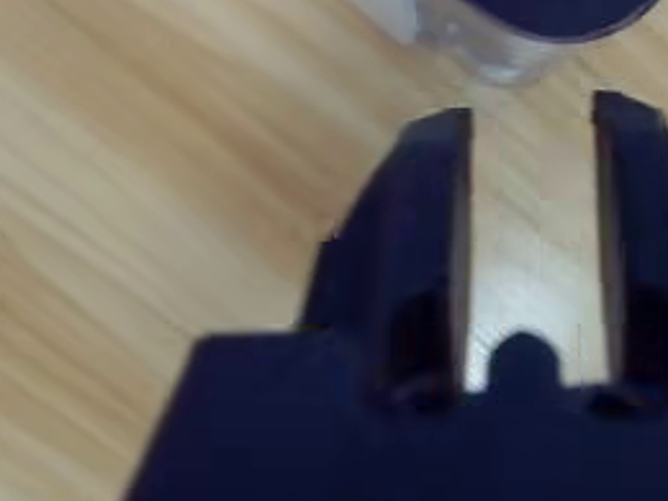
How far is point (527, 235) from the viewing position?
387mm

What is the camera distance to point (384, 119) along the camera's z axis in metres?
0.39

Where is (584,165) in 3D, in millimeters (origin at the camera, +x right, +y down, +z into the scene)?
(128, -43, 379)

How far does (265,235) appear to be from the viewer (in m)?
0.40

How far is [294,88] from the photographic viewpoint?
15.55 inches

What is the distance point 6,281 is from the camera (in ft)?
1.38

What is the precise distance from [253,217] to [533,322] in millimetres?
151

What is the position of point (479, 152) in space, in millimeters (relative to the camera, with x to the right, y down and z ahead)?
(73, -49, 386)

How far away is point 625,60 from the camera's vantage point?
372 mm

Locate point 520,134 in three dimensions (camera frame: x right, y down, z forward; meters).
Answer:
(0.094, -0.059, 0.383)

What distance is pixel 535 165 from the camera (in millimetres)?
383

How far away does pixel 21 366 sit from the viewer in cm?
42.3

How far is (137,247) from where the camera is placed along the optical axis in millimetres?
411
